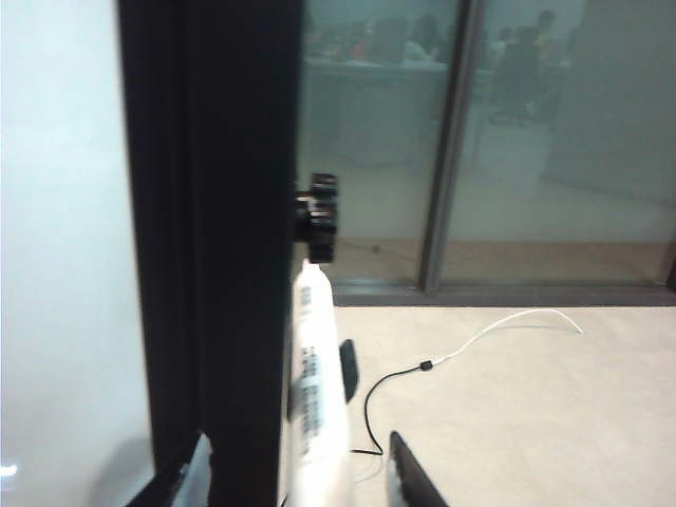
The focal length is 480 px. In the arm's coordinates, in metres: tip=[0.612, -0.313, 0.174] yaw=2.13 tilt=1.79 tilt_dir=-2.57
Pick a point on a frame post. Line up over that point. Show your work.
Frame post: pixel (210, 210)
Spot straight below the gripper: (297, 485)
Error right in the image ≈ -0.022 m
Error up in the image ≈ 0.020 m
Image right, in the arm's axes = (cos(yaw), sin(yaw)) = (cos(2.13), sin(2.13)) = (-0.531, 0.848)
Image up, in the arm's axes = (-sin(yaw), cos(yaw)) = (-0.848, -0.531)
Move = error right · image right + error up · image up = -0.022 · (-0.531, 0.848) + 0.020 · (-0.848, -0.531) = (-0.005, -0.029) m
New position = tip + move = (0.612, -0.313) + (-0.005, -0.029) = (0.607, -0.342) m
Distance to move = √((-0.005)² + (-0.029)²) = 0.029 m
Already lined up (within 0.02 m)? 0.029 ≥ 0.02, so no
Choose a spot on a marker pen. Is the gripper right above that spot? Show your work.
Marker pen: pixel (316, 370)
Spot straight below the gripper: (297, 485)
Error right in the image ≈ 0.002 m
Error up in the image ≈ 0.034 m
Image right, in the arm's axes = (cos(yaw), sin(yaw)) = (cos(2.13), sin(2.13)) = (-0.531, 0.848)
Image up, in the arm's axes = (-sin(yaw), cos(yaw)) = (-0.848, -0.531)
Move = error right · image right + error up · image up = 0.002 · (-0.531, 0.848) + 0.034 · (-0.848, -0.531) = (-0.030, -0.016) m
New position = tip + move = (0.612, -0.313) + (-0.030, -0.016) = (0.582, -0.329) m
Distance to move = √((-0.030)² + (-0.016)²) = 0.034 m
Lined up (within 0.02 m)? 0.034 ≥ 0.02, so no
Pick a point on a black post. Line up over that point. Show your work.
Black post: pixel (210, 232)
Spot straight below the gripper: (297, 485)
Error right in the image ≈ -0.022 m
Error up in the image ≈ 0.020 m
Image right, in the arm's axes = (cos(yaw), sin(yaw)) = (cos(2.13), sin(2.13)) = (-0.531, 0.848)
Image up, in the arm's axes = (-sin(yaw), cos(yaw)) = (-0.848, -0.531)
Move = error right · image right + error up · image up = -0.022 · (-0.531, 0.848) + 0.020 · (-0.848, -0.531) = (-0.005, -0.029) m
New position = tip + move = (0.612, -0.313) + (-0.005, -0.029) = (0.607, -0.342) m
Distance to move = √((-0.005)² + (-0.029)²) = 0.029 m
Already lined up (within 0.02 m)? 0.029 ≥ 0.02, so no
